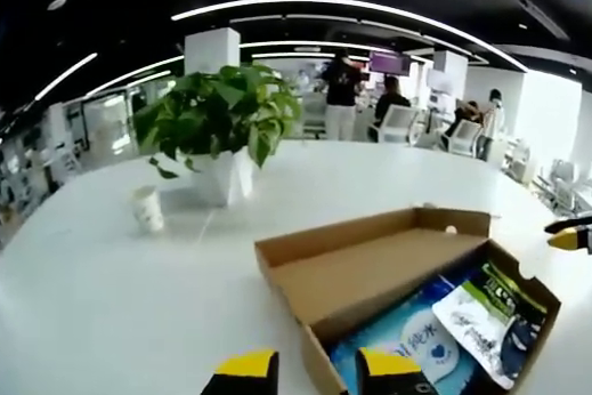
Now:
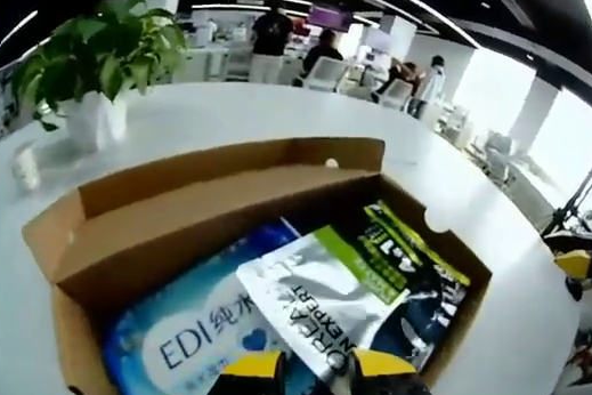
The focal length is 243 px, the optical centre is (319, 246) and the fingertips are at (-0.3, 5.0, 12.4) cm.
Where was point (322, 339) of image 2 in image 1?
[479, 345]
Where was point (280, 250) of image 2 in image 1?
[448, 296]
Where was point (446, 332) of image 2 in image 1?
[535, 342]
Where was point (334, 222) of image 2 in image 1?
[468, 277]
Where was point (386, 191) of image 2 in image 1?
[493, 252]
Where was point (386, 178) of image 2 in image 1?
[492, 242]
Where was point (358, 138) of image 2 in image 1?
[471, 211]
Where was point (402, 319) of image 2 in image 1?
[512, 333]
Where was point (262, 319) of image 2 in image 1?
[445, 338]
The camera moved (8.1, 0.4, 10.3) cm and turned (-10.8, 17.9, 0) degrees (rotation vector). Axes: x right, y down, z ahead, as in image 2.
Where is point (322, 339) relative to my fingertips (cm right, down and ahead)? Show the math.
Same point in image 1: (479, 345)
Lens distortion: too large to triangulate
Depth by eye ≈ 12.1 cm
Right of the camera ≈ 0.2 cm
Down from the camera ≈ 4.9 cm
Offset = (right, down, depth) − fingertips = (0.2, 4.9, 12.1) − (-0.3, 5.0, 12.4) = (0.5, -0.1, -0.3) cm
Between the fingers? yes
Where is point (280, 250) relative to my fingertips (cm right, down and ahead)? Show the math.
Same point in image 1: (448, 296)
Lens distortion: too large to triangulate
Depth by eye ≈ 15.4 cm
Right of the camera = (x − centre x) × depth ÷ focal length = (280 − 319) × 15.4 ÷ 243 = -2.5 cm
Down from the camera = (y − centre y) × depth ÷ focal length = (250 − 246) × 15.4 ÷ 243 = 0.3 cm
Offset = (right, down, depth) − fingertips = (-2.5, 0.3, 15.4) − (-0.3, 5.0, 12.4) = (-2.2, -4.7, 3.0) cm
Between the fingers? no
